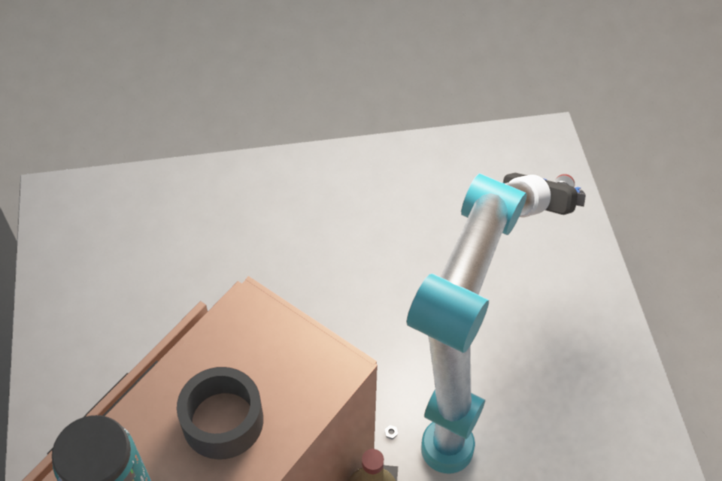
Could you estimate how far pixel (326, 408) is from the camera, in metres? about 1.24 metres
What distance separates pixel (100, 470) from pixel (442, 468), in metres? about 0.73 metres
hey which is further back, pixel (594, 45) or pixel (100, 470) pixel (594, 45)
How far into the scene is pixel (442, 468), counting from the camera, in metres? about 1.63 metres
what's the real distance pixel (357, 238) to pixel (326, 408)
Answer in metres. about 0.72 metres
